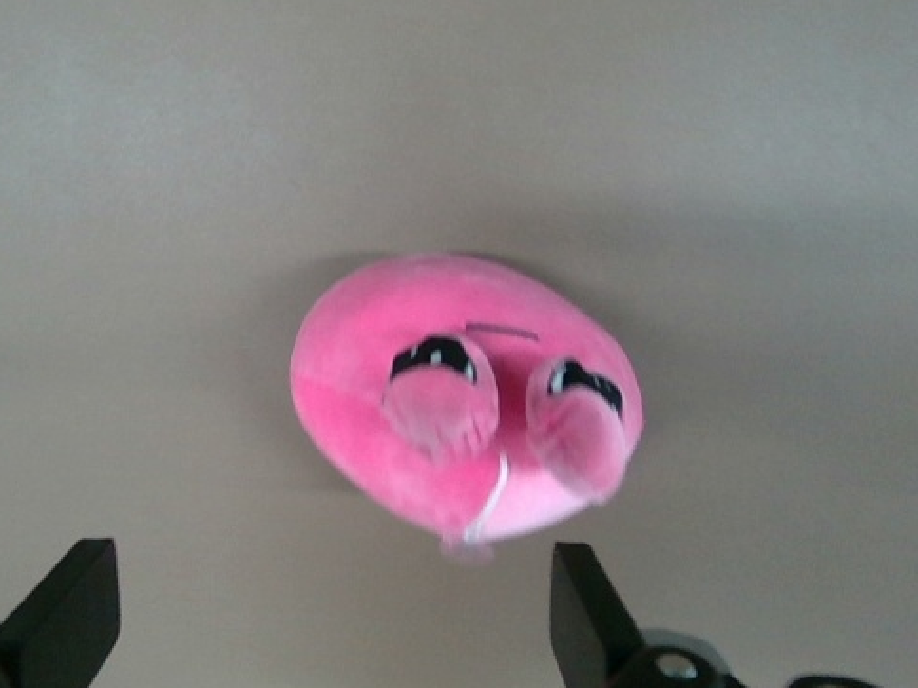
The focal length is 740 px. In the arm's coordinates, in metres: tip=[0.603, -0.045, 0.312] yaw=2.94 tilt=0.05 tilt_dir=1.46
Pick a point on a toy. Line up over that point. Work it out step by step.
Toy: at (453, 384)
Spot straight below the gripper: (357, 376)
Gap right in the picture ≈ 0.041 m
Gap up in the picture ≈ 0.009 m
Picture right, in the arm's axes = (cos(yaw), sin(yaw)) = (cos(2.94), sin(2.94)) = (-0.980, 0.200)
Picture up, in the arm's axes = (-sin(yaw), cos(yaw)) = (-0.200, -0.980)
Move = gap right · picture right + gap up · picture up = 0.041 · (-0.980, 0.200) + 0.009 · (-0.200, -0.980) = (-0.042, -0.001) m
New position = tip + move = (0.603, -0.045) + (-0.042, -0.001) = (0.561, -0.046) m
Length of the move = √((-0.042)² + (-0.001)²) = 0.042 m
Lined up to begin with (within 0.02 m)? 0.042 ≥ 0.02, so no
